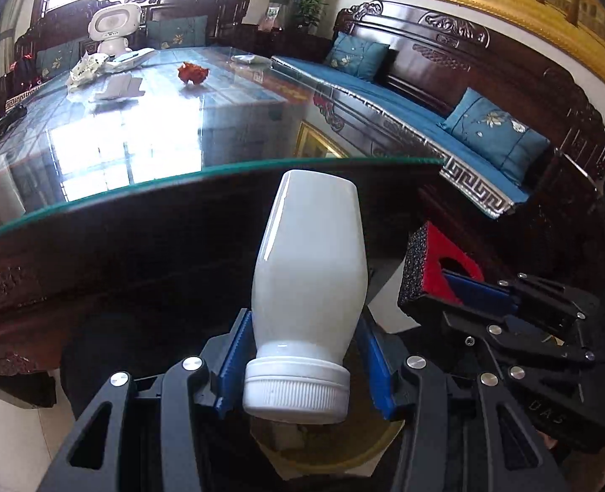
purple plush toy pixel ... purple plush toy not visible
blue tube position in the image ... not in frame
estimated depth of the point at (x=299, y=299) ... 9.4 cm
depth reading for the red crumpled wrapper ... 35.7 cm
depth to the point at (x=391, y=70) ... 134.6 cm
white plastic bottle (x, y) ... (x=311, y=276)
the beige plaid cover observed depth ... can't see any beige plaid cover
